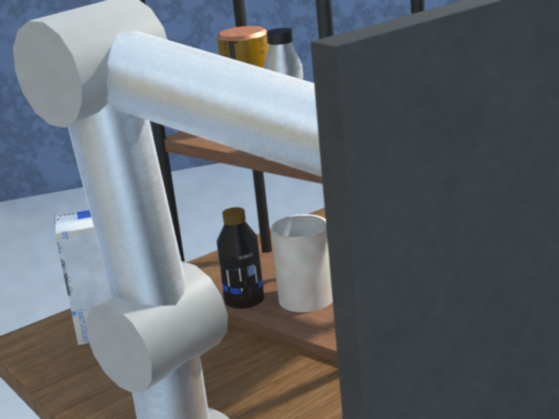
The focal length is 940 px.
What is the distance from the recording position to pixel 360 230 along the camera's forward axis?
0.497 metres

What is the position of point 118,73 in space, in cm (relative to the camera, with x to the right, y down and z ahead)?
(-13.8, -11.6, 80.0)

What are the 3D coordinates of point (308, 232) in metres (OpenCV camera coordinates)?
(0.040, 0.031, 1.277)

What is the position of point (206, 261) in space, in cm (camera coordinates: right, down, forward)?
(-11.3, 8.1, 145.5)

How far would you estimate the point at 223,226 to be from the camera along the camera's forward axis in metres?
1.248

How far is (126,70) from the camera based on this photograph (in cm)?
79.7

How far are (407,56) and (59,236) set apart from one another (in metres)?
0.796

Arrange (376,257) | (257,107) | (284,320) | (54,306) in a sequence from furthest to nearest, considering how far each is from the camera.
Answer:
1. (54,306)
2. (284,320)
3. (257,107)
4. (376,257)

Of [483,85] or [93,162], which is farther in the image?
[93,162]

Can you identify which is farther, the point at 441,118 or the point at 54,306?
the point at 54,306

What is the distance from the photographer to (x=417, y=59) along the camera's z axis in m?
0.490

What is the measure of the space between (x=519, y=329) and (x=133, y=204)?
1.276ft

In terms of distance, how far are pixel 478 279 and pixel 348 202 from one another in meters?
0.128

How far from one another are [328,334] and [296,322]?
0.054 metres

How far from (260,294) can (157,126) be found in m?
0.269

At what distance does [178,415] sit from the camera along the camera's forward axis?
934mm

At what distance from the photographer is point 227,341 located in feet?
4.024

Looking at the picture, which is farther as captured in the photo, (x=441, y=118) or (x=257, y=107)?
(x=257, y=107)

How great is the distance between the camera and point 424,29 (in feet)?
1.600

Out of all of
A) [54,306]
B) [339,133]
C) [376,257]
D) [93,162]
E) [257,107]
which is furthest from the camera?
[54,306]

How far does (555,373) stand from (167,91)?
381 mm

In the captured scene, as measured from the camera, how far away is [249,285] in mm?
1259

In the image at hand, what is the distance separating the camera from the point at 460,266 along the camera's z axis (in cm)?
55.6
